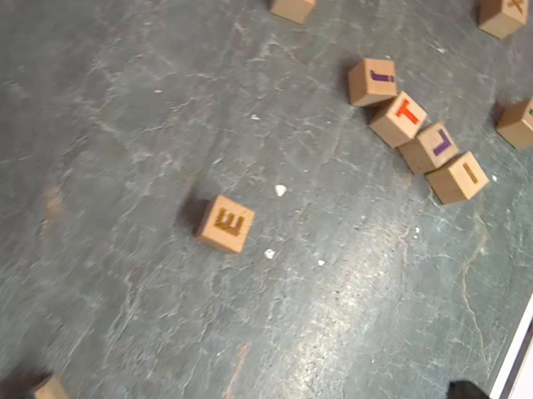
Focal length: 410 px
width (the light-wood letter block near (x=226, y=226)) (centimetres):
3.2
